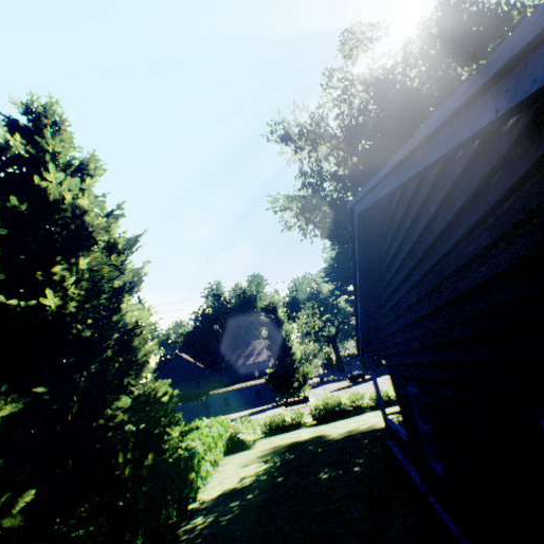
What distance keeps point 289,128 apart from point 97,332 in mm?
20985

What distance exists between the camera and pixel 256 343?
6479 centimetres

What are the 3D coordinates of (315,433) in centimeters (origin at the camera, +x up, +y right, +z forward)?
(-933, 259, 1949)

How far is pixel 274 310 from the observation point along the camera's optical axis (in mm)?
51958

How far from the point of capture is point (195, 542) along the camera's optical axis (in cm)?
869

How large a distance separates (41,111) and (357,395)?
75.1 ft

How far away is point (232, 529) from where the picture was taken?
8.91 metres

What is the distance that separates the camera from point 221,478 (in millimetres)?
14345

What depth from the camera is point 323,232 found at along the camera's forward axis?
25331mm

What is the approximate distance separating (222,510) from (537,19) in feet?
41.7

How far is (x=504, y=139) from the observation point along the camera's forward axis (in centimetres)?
224

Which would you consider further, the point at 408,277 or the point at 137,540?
the point at 137,540

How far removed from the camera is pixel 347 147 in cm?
2205

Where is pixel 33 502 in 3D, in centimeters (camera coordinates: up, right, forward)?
(-457, -471, 691)

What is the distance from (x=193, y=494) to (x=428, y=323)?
33.3 ft

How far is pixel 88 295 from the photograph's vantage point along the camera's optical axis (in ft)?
31.3

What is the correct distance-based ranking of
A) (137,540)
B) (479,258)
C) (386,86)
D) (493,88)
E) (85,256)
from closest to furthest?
1. (493,88)
2. (479,258)
3. (137,540)
4. (85,256)
5. (386,86)

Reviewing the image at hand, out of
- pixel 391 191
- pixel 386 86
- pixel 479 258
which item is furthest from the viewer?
pixel 386 86

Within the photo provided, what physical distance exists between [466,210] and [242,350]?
6260 cm

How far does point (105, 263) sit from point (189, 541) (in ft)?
27.7

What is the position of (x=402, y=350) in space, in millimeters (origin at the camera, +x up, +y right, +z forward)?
(-1630, 2721, 6900)

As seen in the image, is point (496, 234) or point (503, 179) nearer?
point (503, 179)

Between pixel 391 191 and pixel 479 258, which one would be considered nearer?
pixel 479 258
